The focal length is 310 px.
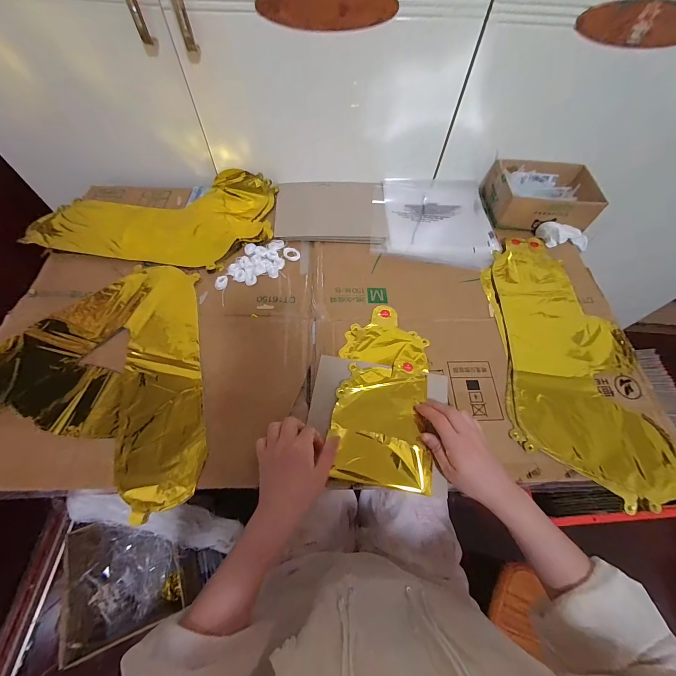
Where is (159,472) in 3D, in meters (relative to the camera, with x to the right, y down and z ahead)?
(-0.220, 0.167, 0.378)

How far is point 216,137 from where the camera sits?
0.579 m

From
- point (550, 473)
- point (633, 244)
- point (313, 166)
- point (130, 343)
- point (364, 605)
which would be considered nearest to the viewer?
point (364, 605)

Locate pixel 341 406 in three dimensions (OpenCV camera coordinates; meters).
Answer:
(0.006, 0.095, 0.426)

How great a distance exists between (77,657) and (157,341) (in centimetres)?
75.7

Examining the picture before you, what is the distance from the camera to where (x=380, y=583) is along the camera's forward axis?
0.405 metres

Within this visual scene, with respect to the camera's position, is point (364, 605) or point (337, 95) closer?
point (364, 605)

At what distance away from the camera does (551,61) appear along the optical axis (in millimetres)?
500

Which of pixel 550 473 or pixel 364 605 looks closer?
pixel 364 605

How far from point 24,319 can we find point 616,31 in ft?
3.300

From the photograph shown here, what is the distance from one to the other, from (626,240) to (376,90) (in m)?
1.055

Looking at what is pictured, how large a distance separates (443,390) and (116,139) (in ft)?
2.603

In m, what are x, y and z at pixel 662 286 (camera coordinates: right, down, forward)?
(1.136, -0.180, 1.069)

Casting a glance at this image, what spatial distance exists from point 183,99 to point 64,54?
0.189m

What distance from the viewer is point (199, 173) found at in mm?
650

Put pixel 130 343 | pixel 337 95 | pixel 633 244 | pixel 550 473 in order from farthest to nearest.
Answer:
1. pixel 633 244
2. pixel 337 95
3. pixel 130 343
4. pixel 550 473

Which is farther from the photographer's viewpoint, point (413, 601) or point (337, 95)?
point (337, 95)

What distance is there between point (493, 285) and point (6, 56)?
3.054 feet

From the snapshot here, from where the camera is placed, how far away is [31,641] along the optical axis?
90.9 centimetres

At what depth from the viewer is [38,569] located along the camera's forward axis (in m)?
0.931

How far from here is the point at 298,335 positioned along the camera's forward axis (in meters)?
0.483

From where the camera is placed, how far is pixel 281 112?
576mm

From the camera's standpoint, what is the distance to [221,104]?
0.545 meters
